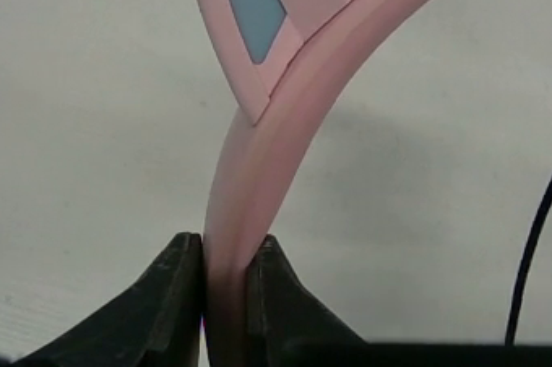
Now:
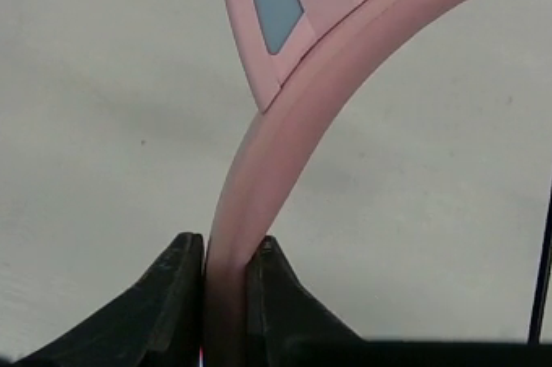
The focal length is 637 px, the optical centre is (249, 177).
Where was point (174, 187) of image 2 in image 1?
hidden
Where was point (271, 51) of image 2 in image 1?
moved
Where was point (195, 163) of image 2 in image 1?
hidden
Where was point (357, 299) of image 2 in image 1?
[457, 262]
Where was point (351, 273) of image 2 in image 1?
[447, 233]
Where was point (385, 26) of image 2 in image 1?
moved
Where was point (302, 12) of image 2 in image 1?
moved
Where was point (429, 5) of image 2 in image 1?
moved
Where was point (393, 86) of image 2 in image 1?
[477, 23]
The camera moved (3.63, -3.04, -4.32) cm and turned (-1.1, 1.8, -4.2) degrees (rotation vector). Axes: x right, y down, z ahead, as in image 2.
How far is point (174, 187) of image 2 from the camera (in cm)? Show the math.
Same point in image 1: hidden, so can't triangulate
Depth by eye ≈ 42.0 cm
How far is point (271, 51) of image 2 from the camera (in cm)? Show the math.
Same point in image 1: it moved, so can't triangulate
Depth by eye ≈ 12.2 cm
